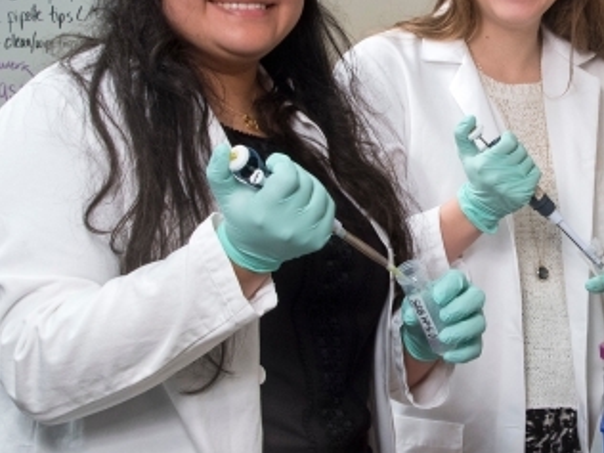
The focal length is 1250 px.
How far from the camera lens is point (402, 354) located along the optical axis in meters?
1.55

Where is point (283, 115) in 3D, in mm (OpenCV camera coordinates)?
(-21, -135, 1533)

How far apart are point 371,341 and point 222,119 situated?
314 millimetres

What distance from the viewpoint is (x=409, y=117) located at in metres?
1.91

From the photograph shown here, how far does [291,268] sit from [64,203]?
0.27 meters

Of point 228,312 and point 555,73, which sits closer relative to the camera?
point 228,312

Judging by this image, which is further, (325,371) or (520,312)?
(520,312)

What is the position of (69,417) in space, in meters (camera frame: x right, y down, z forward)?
(-0.22, 0.18, 1.24)

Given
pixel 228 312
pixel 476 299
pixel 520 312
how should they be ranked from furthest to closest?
pixel 520 312
pixel 476 299
pixel 228 312

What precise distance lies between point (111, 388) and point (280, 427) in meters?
0.22

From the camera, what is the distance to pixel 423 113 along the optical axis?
75.1 inches

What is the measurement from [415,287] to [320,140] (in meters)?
0.22

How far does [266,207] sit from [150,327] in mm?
152

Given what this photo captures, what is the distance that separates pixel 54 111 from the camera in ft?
4.29

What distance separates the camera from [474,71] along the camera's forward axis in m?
1.94

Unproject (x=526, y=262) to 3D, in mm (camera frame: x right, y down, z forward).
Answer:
(338, 56, 1867)

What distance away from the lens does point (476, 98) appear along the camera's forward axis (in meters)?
1.92

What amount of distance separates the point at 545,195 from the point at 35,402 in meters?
0.90

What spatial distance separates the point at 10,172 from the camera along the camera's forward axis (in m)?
1.27

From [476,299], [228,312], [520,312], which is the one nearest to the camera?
[228,312]

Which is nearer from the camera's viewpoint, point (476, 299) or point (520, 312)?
point (476, 299)

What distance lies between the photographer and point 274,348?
54.1 inches

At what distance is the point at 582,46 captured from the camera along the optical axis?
6.65ft
